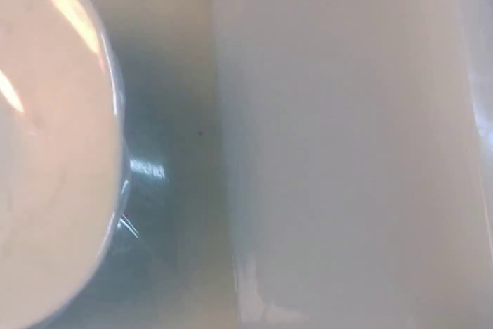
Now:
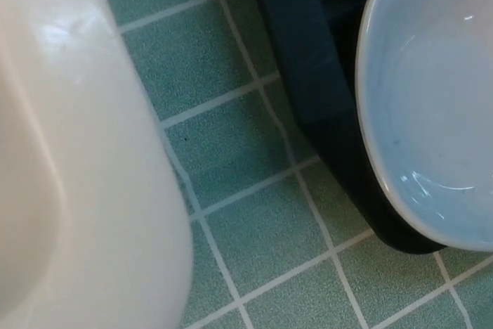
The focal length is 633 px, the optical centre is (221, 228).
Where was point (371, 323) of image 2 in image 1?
out of view
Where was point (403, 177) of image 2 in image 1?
out of view
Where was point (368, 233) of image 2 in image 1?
out of view
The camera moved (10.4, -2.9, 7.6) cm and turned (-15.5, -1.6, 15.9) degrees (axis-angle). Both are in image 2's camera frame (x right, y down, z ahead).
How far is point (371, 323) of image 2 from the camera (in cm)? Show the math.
In image 1: out of view, so can't triangulate
Estimated depth ≈ 27.8 cm
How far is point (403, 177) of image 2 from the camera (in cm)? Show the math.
In image 1: out of view, so can't triangulate
Estimated depth ≈ 26.5 cm
